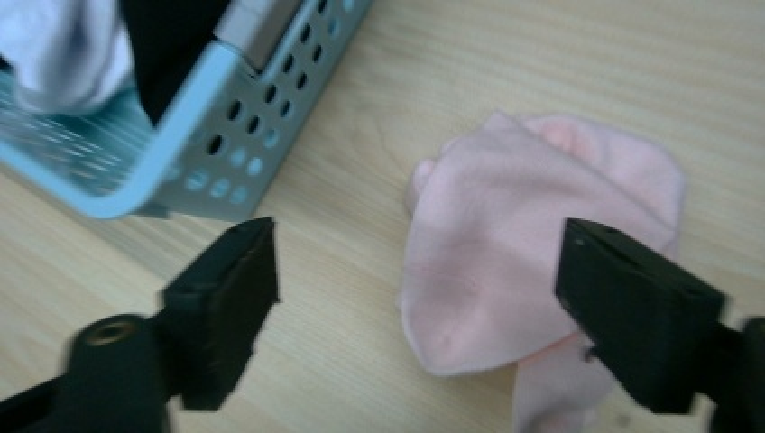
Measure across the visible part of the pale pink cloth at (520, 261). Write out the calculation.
Real span ~ 11.5 cm
Edge pixels: (469, 373), (586, 121)
Apparent span = sqrt((586 - 469)**2 + (373 - 121)**2) = 278 px
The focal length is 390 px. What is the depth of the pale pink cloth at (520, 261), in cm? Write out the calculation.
Depth = focal length * real span / apparent span = 390 * 11.5 / 278 = 16.1 cm
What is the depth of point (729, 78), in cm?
16.4
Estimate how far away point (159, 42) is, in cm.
19.2
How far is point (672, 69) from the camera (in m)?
0.169
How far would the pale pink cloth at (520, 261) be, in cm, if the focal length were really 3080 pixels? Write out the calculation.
Depth = focal length * real span / apparent span = 3080 * 11.5 / 278 = 127.4 cm
